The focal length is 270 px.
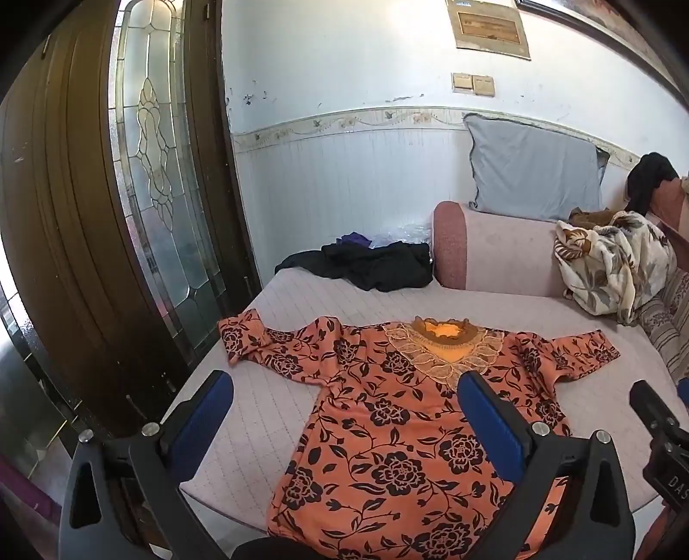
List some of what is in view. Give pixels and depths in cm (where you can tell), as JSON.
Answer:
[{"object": "wooden glass door", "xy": [128, 194]}, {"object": "orange blouse", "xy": [387, 422], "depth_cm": 38.7}, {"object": "pink armrest", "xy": [482, 250], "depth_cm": 71.7}, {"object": "pale quilted seat", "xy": [267, 387], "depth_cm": 47.8}]

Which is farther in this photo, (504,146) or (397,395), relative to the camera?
(504,146)

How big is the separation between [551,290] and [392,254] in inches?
21.38

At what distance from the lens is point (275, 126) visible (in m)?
0.953

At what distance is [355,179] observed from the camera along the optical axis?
100.7 centimetres

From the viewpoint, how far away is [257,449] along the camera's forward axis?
1.184 ft

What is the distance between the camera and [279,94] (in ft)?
2.847

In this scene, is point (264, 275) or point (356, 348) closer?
point (356, 348)

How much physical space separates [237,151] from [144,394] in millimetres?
1059

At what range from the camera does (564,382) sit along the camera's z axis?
39.0 cm

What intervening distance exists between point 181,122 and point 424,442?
45.80 inches

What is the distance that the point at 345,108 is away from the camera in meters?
0.852

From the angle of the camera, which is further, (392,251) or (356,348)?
(392,251)

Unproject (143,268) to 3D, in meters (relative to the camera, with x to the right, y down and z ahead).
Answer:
(-0.640, -0.092, 0.669)

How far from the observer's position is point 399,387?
0.453 meters

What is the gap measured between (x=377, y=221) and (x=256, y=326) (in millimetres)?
722

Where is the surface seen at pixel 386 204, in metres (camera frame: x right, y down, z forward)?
(0.173, -0.374, 1.022)

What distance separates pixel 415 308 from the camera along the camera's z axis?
0.670 meters
